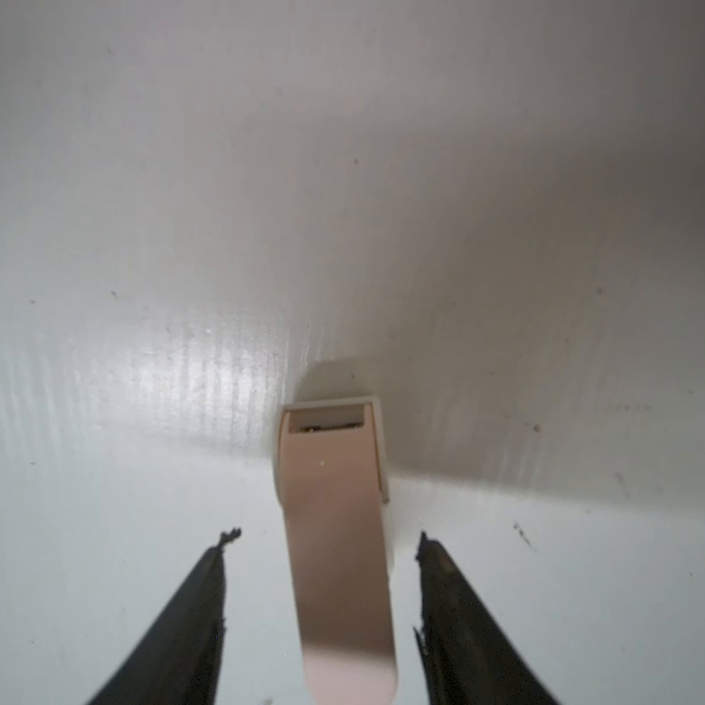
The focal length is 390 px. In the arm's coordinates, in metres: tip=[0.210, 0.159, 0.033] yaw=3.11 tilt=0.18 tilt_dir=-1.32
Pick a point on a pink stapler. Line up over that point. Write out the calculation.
Pink stapler: at (331, 489)
Where the gripper would land: (318, 570)
Gap right in the picture ≈ 0.002 m
Gap up in the picture ≈ 0.023 m
Picture right, in the arm's axes = (cos(yaw), sin(yaw)) = (cos(3.11), sin(3.11)) = (-1.000, 0.032)
Picture up, in the arm's axes = (-sin(yaw), cos(yaw)) = (-0.032, -1.000)
Move = gap right × picture right + gap up × picture up = 0.002 × (-1.000, 0.032) + 0.023 × (-0.032, -1.000) = (-0.003, -0.023) m
Goal = tip + move = (0.210, 0.159) + (-0.003, -0.023) = (0.207, 0.136) m
Distance to move = √((-0.003)² + (-0.023)²) = 0.023 m
Lined up already (within 0.02 m)? 0.023 ≥ 0.02, so no
